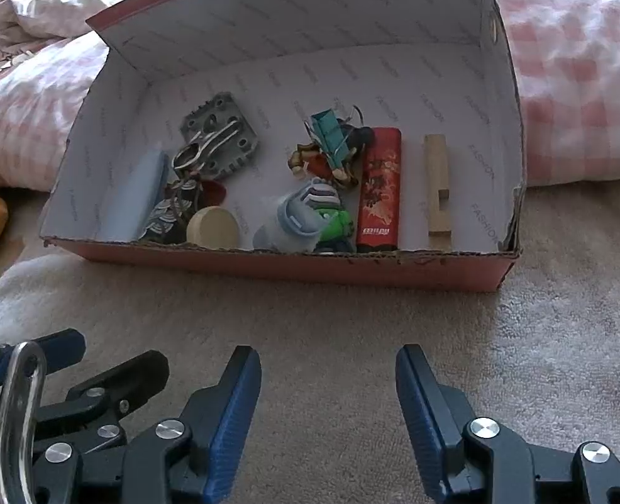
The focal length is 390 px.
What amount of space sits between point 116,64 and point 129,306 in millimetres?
198

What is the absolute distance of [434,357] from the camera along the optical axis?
0.148m

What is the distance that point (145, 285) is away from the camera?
21.9 centimetres

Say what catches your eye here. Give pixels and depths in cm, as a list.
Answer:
- wooden block (436, 192): 18.0 cm
- red lighter (380, 188): 18.6 cm
- pink cardboard box (280, 265): 16.4 cm
- beige towel (612, 324): 13.2 cm
- grey metal plate (241, 145): 23.0 cm
- cream roll (213, 226): 19.6 cm

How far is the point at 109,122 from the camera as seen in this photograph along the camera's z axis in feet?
0.875

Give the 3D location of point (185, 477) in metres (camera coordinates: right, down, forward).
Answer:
(-0.026, 0.046, 0.067)

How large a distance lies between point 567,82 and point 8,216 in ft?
1.879

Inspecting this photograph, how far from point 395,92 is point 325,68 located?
0.176 ft

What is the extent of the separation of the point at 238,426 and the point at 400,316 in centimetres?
9.9

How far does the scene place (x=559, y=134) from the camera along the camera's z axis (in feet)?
0.586

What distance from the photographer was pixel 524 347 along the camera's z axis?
0.140 m

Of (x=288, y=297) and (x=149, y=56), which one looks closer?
(x=288, y=297)

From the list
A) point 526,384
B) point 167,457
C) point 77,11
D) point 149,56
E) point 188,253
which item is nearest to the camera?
point 167,457

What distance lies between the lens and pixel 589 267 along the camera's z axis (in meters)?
0.156

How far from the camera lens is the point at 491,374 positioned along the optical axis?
0.136m

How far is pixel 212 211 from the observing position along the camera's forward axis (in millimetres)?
197

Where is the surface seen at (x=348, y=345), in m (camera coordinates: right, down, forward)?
(0.016, 0.040, 0.162)

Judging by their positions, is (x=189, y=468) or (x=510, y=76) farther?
(x=510, y=76)
